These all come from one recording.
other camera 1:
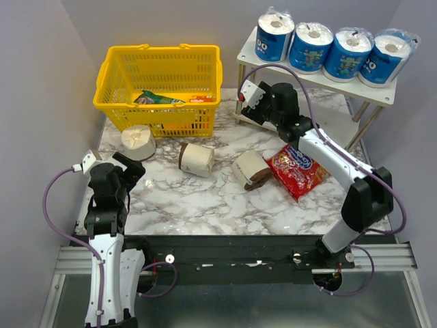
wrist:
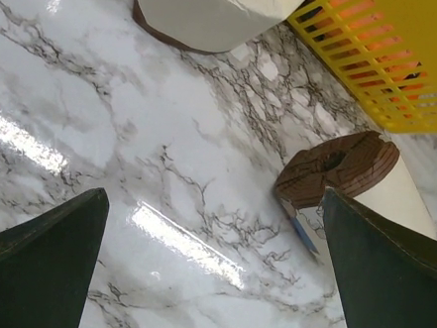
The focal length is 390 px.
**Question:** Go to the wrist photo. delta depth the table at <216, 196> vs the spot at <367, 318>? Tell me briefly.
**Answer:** Just about 259 mm.

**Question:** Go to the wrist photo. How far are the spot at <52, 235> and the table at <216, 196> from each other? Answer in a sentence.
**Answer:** I'd say 258 mm.

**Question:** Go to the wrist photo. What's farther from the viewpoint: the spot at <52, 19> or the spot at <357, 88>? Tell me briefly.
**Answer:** The spot at <357, 88>, by depth.

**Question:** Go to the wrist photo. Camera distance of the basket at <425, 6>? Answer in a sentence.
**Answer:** That's 299 mm.

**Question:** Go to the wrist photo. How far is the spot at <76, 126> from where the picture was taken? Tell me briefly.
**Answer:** Somewhere near 303 mm.

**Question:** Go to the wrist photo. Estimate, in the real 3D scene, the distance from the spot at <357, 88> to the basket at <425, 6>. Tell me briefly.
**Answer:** ~149 mm

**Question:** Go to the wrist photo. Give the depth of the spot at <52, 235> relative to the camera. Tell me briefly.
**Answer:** Roughly 108 mm from the viewpoint.

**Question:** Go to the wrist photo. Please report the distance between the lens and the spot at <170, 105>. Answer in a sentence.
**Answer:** Its depth is about 344 mm.

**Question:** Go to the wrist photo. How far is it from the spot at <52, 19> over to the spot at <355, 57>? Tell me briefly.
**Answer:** ~288 mm

